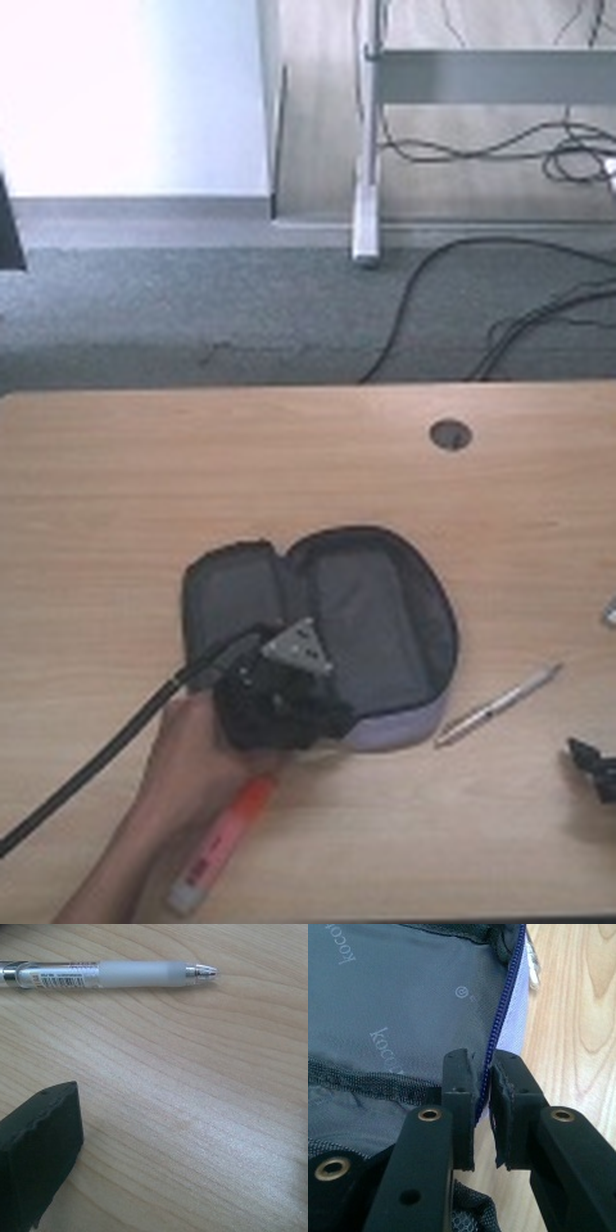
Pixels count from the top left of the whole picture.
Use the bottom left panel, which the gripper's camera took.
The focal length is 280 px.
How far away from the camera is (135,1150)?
98 millimetres

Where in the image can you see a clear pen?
(66, 974)

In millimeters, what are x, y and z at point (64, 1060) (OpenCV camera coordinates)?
(-36, -7, 118)

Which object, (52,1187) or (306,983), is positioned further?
(306,983)

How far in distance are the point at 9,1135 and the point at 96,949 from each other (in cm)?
11.9

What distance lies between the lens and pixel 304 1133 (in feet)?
0.310

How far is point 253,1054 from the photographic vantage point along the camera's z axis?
11.1 centimetres

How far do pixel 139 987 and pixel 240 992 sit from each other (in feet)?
0.156

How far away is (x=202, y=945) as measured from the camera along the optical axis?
0.471 ft

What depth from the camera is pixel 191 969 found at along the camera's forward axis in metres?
0.123

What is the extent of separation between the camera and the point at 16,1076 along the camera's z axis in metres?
0.117

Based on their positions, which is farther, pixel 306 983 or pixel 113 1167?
pixel 306 983

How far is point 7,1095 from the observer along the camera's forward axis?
11.3cm

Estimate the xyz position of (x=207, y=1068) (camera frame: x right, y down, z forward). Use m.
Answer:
(0.021, -0.004, 0.110)

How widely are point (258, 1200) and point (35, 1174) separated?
0.218 ft

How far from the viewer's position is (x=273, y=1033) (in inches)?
4.49

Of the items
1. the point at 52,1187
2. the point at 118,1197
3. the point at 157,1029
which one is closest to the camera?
the point at 52,1187
